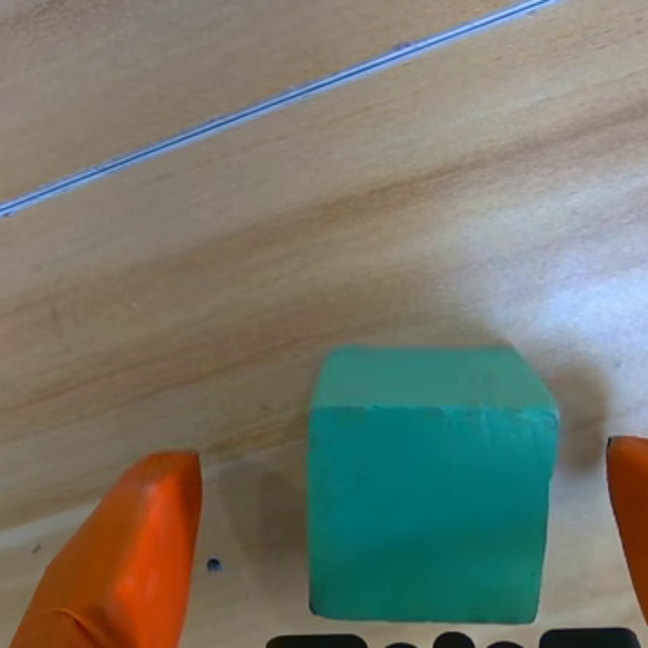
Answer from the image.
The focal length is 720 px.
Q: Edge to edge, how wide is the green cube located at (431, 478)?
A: I'd estimate 40 mm.
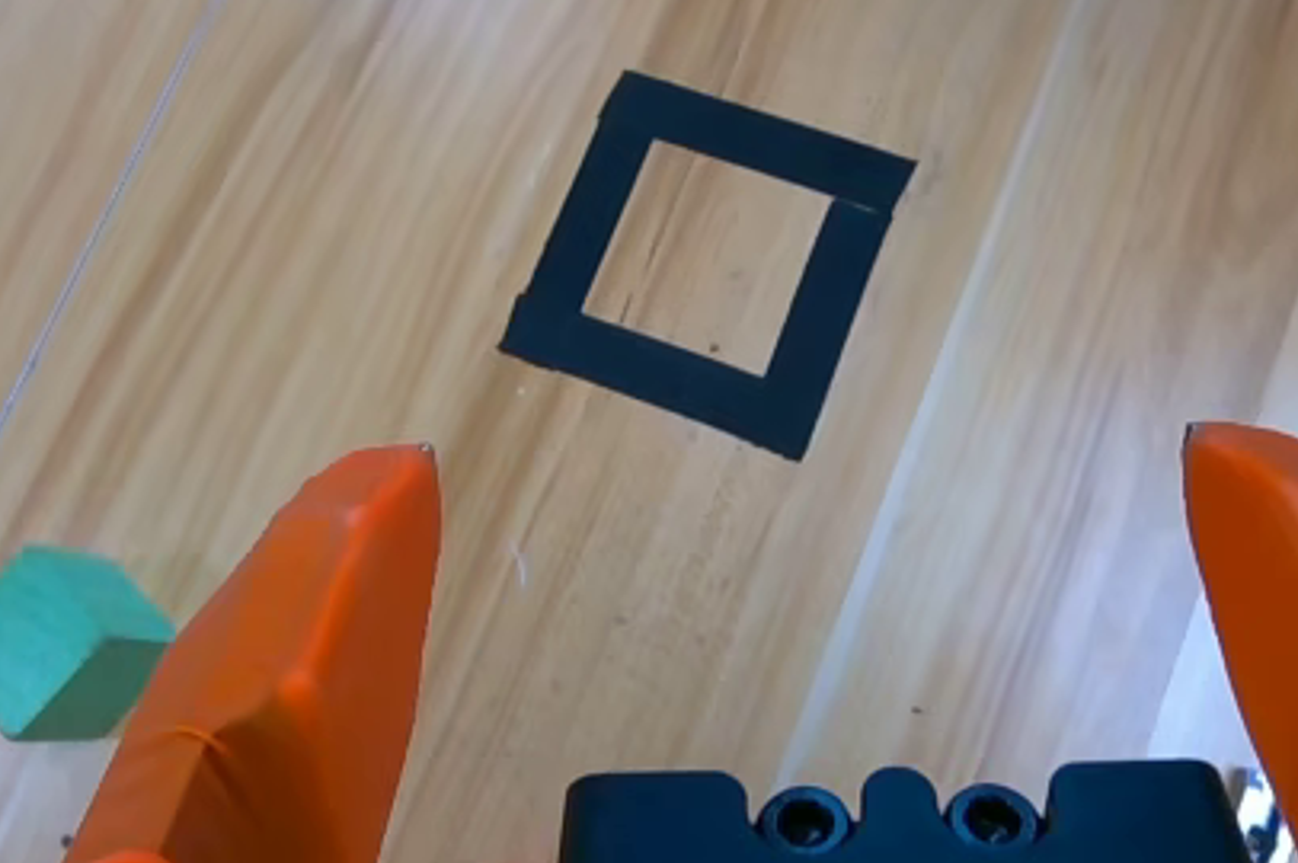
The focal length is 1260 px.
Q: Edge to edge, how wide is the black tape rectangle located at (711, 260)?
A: I'd estimate 101 mm.
